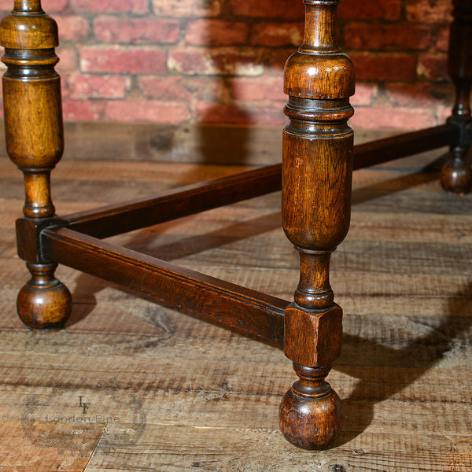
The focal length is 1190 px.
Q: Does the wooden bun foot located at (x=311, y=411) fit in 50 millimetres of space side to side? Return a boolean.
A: False
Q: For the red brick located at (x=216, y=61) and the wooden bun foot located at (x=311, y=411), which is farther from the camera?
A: The red brick.
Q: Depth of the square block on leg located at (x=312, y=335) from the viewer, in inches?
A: About 50.6 inches.
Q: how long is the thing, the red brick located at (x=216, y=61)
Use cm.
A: About 19.1 centimetres.
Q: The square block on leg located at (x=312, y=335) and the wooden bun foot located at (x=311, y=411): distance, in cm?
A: About 8.3 centimetres.
